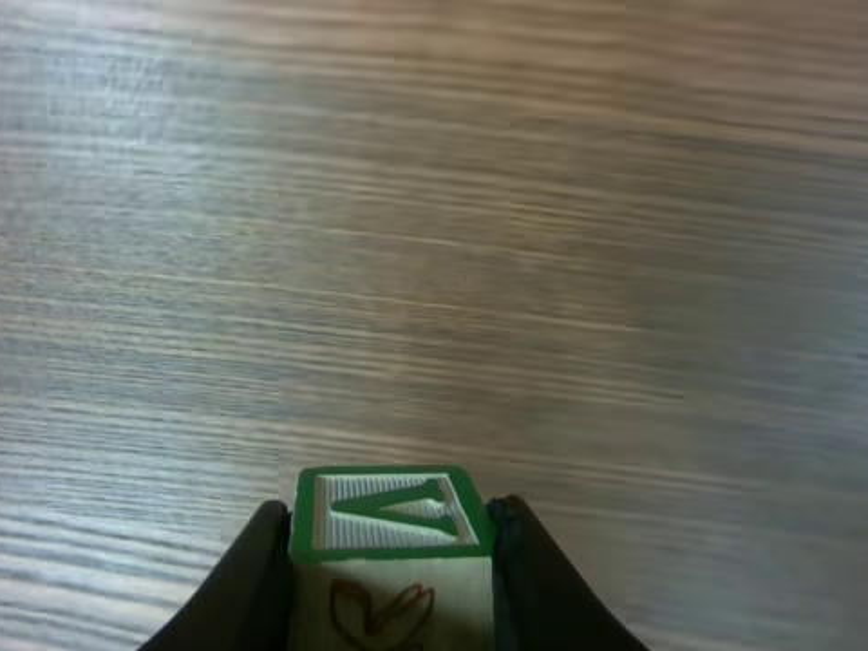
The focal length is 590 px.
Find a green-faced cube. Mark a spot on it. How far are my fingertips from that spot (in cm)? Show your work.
Where the fingertips would meet: pixel (390, 535), depth ≈ 9.5 cm
Green-faced cube: pixel (391, 539), depth ≈ 8.1 cm
Forward = object depth − fingertip depth = 8.1 − 9.5 = -1.4 cm
Right of the fingertips ≈ 0.0 cm
Down from the fingertips ≈ -0.5 cm
Straight-line distance = √(forward² + right² + down²) = √((-1.4)² + 0.0² + (-0.5)²) = 1.5 cm
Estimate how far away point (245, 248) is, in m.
0.140
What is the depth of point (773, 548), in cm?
14.6
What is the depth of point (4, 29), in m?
0.134
